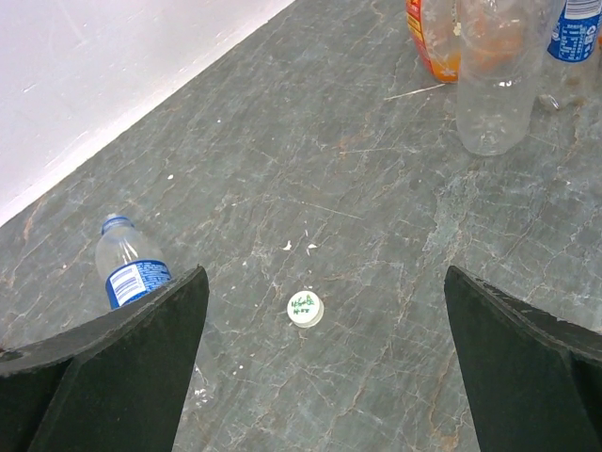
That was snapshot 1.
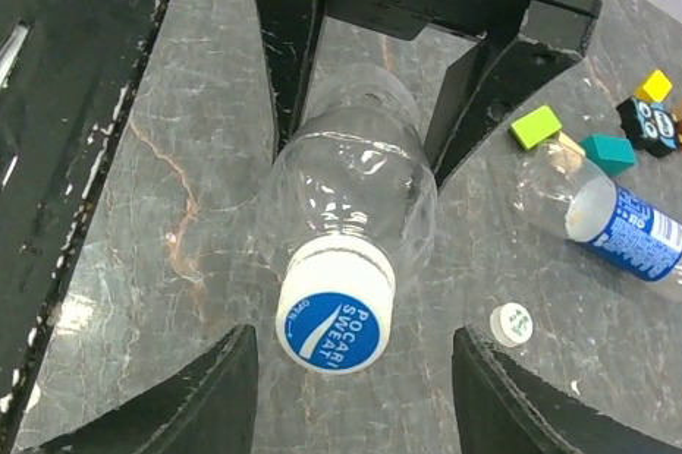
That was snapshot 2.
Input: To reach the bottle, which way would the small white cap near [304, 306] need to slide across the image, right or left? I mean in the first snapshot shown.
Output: right
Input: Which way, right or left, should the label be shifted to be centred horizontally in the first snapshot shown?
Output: right
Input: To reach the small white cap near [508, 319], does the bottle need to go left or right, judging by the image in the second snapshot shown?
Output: right
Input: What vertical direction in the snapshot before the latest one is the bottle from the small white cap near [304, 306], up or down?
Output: up
